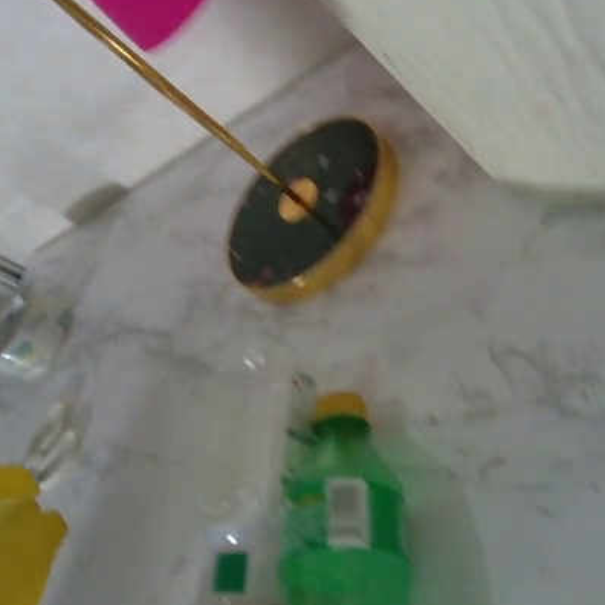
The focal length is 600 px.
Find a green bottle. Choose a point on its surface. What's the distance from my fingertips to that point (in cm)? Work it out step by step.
Where the fingertips would meet: at (344, 535), depth ≈ 9.3 cm
Green bottle: at (346, 569), depth ≈ 24.9 cm
Ahead = object depth - fingertip depth = 24.9 - 9.3 = 15.6 cm
Right of the fingertips ≈ 0.2 cm
Down from the fingertips ≈ 7.4 cm
Distance = √(ahead² + right² + down²) = √(15.6² + 0.2² + 7.4²) = 17.3 cm
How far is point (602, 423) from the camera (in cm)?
26.1
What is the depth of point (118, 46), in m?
0.300
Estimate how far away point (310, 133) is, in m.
0.480
